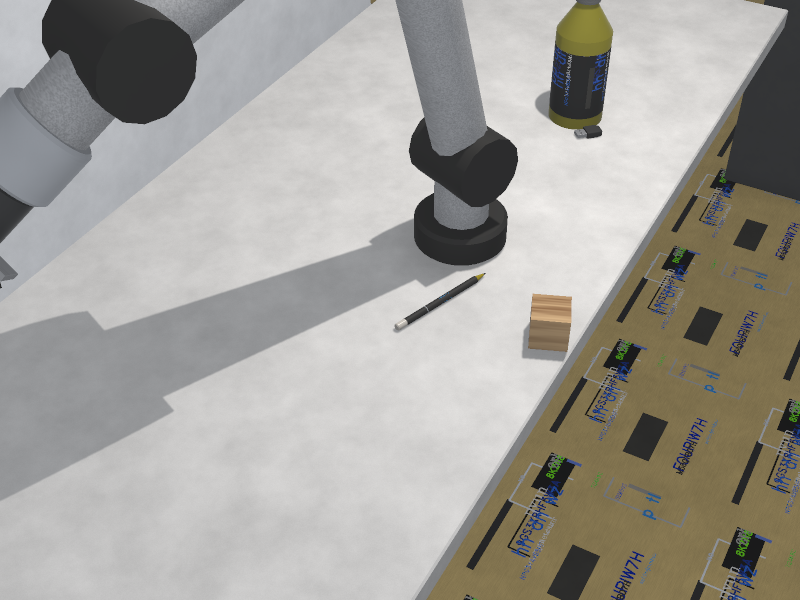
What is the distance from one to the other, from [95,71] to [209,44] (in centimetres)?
90.6

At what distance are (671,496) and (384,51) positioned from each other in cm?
98.5

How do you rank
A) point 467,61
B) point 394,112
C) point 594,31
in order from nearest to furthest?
point 467,61 < point 594,31 < point 394,112

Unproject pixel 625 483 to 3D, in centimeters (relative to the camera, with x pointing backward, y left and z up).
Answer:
(-202.2, -41.1, -33.5)

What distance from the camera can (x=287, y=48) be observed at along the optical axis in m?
1.794

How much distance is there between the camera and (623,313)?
2368mm

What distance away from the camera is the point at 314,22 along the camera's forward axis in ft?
6.044

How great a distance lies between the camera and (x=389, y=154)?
133.7cm

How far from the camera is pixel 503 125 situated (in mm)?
1384

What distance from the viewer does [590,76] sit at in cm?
132.7

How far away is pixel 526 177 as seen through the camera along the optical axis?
1300 millimetres

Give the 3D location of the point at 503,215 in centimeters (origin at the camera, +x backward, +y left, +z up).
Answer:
(-118.7, -11.1, 9.0)

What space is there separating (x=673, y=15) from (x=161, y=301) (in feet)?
2.921

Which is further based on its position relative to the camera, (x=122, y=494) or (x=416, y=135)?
(x=416, y=135)

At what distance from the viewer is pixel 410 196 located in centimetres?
127.3

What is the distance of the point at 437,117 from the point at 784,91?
1.701 meters
